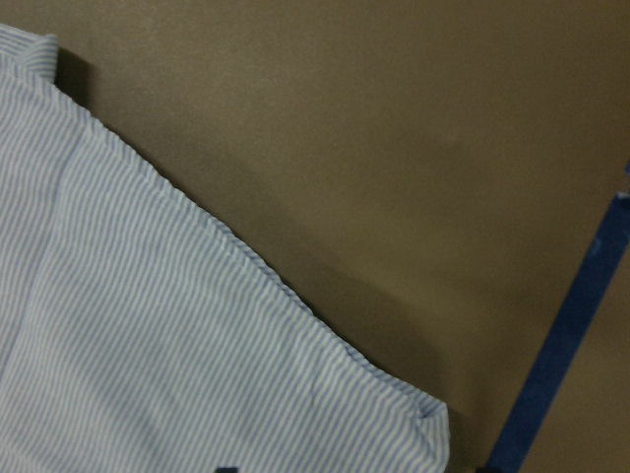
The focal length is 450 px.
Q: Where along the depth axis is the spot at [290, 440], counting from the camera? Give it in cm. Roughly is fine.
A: Roughly 15cm
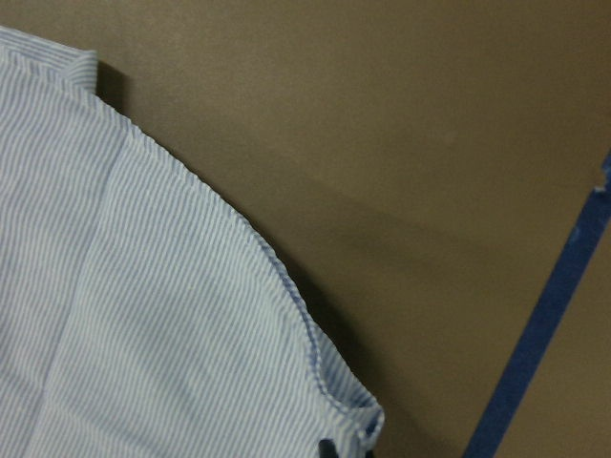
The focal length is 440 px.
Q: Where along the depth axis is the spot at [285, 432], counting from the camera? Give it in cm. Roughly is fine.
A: Roughly 17cm
